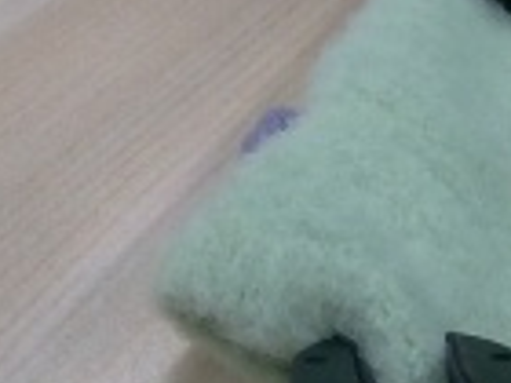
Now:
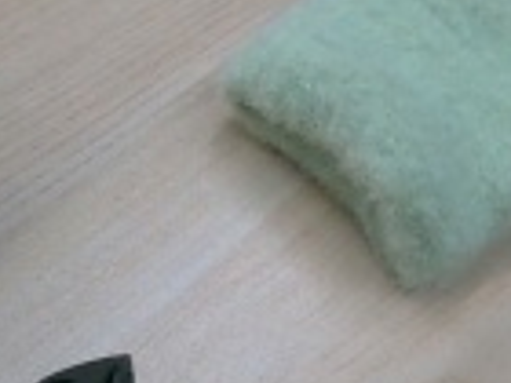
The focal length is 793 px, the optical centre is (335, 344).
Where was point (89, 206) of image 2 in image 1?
out of view
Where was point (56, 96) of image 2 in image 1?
out of view
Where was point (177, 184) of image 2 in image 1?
out of view
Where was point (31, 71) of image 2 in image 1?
out of view
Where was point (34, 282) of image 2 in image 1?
out of view
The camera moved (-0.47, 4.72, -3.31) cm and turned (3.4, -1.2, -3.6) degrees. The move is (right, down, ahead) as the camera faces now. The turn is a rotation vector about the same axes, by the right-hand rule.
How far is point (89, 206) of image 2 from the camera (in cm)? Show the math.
Same point in image 1: out of view, so can't triangulate
Estimated depth ≈ 13.8 cm
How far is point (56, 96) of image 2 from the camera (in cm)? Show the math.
Same point in image 1: out of view, so can't triangulate
Estimated depth ≈ 14.9 cm
